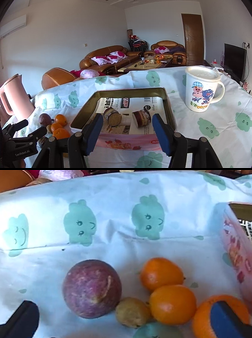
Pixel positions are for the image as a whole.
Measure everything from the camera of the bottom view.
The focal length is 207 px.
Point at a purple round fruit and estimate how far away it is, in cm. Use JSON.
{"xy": [91, 288], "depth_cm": 15.1}
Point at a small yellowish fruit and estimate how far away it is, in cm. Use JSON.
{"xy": [132, 312], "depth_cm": 15.7}
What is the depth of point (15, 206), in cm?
27.1
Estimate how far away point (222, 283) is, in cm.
19.8
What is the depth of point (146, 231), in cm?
27.6
